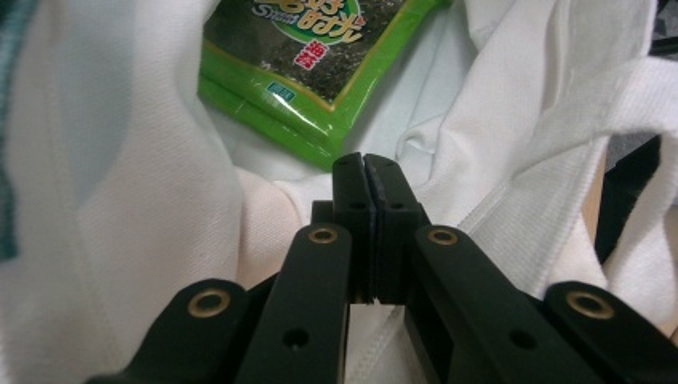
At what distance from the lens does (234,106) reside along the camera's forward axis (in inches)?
6.73

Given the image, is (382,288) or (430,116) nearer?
(382,288)

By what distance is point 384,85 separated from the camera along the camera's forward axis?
20.3cm

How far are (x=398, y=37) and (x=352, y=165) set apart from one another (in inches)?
4.46

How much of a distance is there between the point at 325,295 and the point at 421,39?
199 millimetres

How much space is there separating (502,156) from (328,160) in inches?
3.06

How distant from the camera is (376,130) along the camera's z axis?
193 mm

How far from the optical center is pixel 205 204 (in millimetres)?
105

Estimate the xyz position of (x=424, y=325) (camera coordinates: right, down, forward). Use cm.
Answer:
(1.8, 2.9, 7.4)

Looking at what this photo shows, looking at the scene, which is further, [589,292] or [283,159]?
[283,159]

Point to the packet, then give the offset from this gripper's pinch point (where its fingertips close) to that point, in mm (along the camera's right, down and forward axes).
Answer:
(320, 64), offset (-14, -60, 70)

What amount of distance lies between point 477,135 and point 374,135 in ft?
0.214

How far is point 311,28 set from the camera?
186 millimetres

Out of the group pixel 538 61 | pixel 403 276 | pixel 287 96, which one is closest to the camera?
pixel 403 276

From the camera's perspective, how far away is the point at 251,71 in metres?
0.169

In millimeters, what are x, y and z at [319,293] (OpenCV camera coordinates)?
(-3, 18, 60)

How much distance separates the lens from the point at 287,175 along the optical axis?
178 mm

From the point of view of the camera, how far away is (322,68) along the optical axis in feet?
0.581
